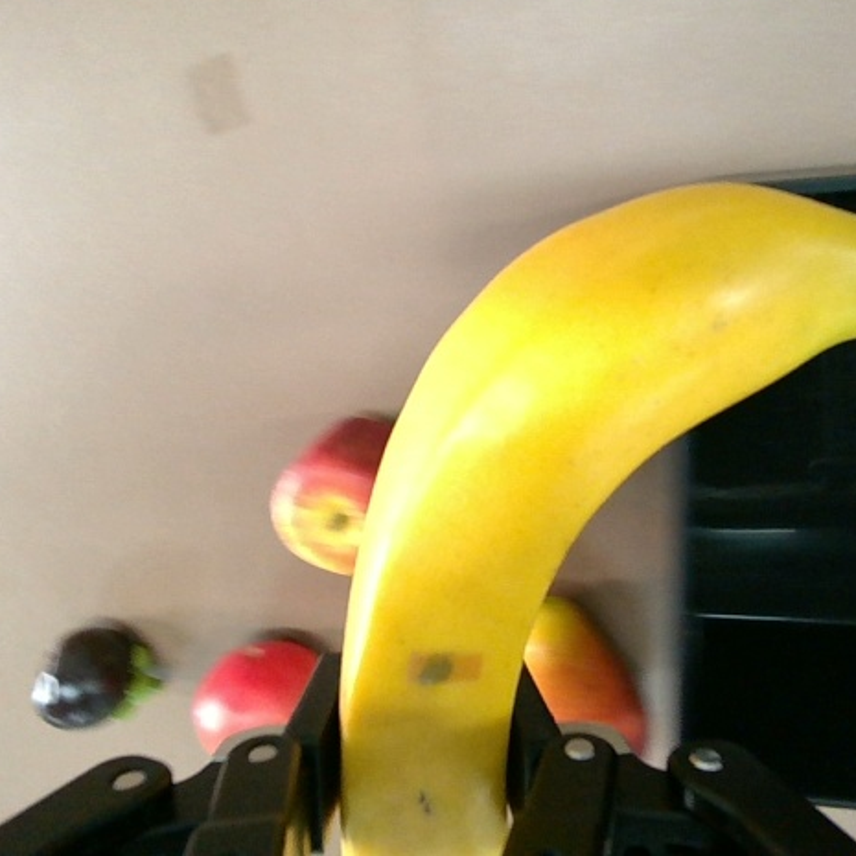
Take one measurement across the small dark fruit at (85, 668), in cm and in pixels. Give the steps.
Actual size ≈ 6.4 cm
Edges: (61, 642), (129, 715)
Size in the image = sqrt((129 - 61)^2 + (715 - 642)^2) = 100 px
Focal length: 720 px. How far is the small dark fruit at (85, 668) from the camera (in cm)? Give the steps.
Depth = focal length * actual size / size in the image = 720 * 6.4 / 100 = 46.1 cm
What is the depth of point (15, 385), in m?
0.407
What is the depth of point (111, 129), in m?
0.330
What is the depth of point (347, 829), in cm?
12.6
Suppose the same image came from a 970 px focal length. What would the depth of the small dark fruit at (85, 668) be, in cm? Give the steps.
Depth = focal length * actual size / size in the image = 970 * 6.4 / 100 = 62.1 cm
